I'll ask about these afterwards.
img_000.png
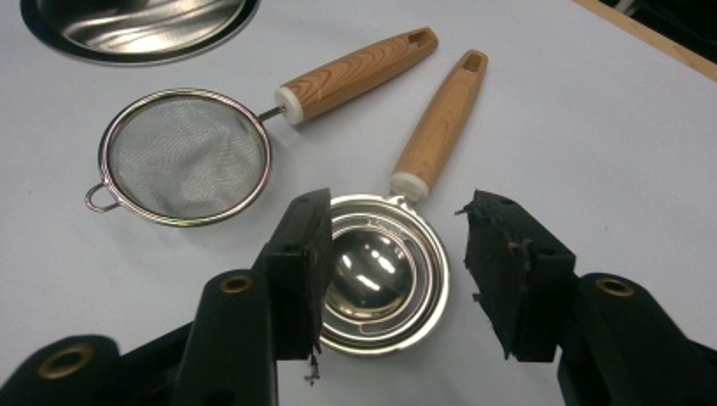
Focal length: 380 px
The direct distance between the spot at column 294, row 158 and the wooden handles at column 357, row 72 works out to 5.8 cm.
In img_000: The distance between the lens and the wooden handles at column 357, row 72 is 20.8 cm.
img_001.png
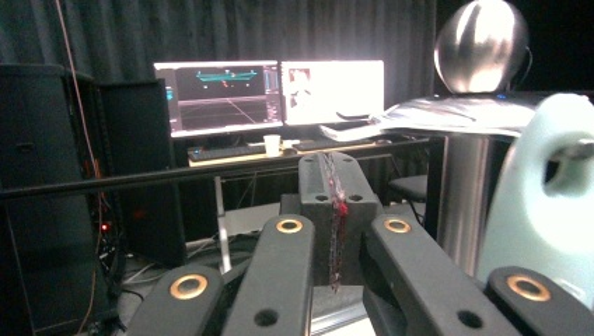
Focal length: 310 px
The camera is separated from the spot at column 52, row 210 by 112.9 cm.
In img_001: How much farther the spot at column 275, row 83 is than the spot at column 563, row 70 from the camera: 51.0 cm.
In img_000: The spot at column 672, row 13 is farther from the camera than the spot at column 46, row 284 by 126.9 cm.
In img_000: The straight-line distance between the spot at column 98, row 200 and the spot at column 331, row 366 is 13.5 cm.
